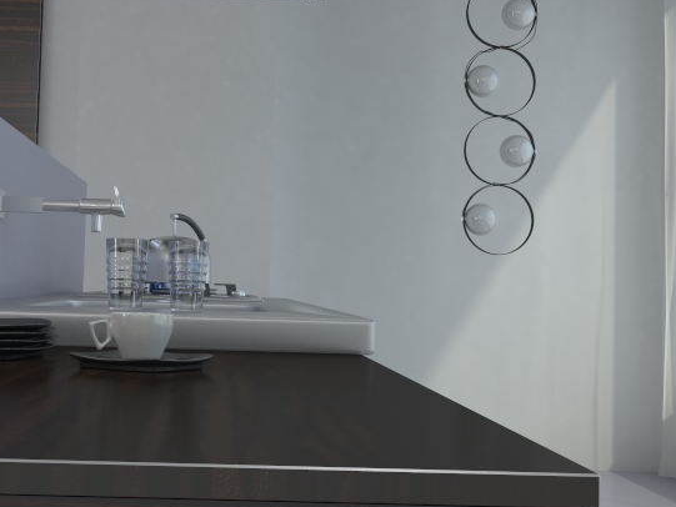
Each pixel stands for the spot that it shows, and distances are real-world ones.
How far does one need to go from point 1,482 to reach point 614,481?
18.2 feet

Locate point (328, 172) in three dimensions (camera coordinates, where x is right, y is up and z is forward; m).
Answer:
(-0.06, 0.44, 6.06)

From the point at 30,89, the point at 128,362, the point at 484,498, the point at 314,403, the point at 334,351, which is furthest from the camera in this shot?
the point at 30,89

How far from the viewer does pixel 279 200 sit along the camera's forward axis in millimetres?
6031

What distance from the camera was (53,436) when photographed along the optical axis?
2.44 feet

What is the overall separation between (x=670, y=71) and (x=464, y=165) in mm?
1165

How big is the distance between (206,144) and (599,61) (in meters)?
2.40

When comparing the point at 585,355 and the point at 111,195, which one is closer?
the point at 111,195

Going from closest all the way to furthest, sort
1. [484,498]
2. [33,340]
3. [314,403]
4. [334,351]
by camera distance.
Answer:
1. [484,498]
2. [314,403]
3. [33,340]
4. [334,351]

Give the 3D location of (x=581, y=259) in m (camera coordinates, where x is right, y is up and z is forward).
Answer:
(1.32, -0.03, 6.20)

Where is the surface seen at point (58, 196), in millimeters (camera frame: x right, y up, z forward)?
(-820, 166, 3189)

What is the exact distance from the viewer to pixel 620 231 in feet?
20.5

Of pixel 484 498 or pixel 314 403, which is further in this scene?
pixel 314 403

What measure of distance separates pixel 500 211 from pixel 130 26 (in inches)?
90.2

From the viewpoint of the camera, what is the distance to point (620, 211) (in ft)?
20.5

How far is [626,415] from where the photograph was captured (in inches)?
244

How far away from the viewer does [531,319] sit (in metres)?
6.17

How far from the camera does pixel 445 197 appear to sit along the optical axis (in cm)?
613

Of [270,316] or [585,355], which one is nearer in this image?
[270,316]

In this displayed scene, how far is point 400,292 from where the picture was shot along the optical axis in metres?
6.09

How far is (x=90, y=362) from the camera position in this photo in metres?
1.31

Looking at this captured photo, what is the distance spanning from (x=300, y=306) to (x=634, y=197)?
4099 millimetres

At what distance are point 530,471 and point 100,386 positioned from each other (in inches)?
21.5
